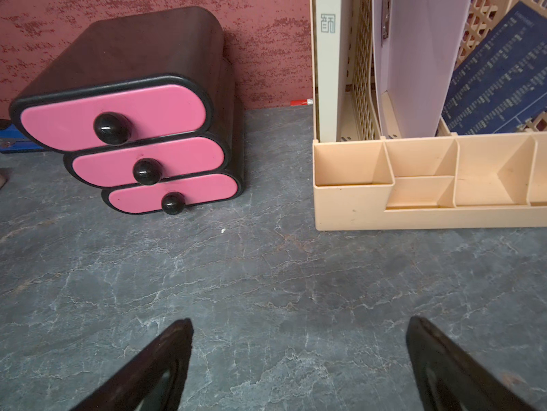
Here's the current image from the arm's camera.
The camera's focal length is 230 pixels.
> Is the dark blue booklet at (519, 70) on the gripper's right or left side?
Going by the photo, right.
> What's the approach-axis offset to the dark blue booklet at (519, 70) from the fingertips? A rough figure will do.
The dark blue booklet at (519, 70): 23 cm.
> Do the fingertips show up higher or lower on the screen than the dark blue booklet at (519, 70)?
In the image, the fingertips appear lower than the dark blue booklet at (519, 70).
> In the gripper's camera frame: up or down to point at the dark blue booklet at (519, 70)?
Up.
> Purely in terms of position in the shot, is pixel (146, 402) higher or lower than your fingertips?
In the shot, pixel (146, 402) appears lower than the fingertips.
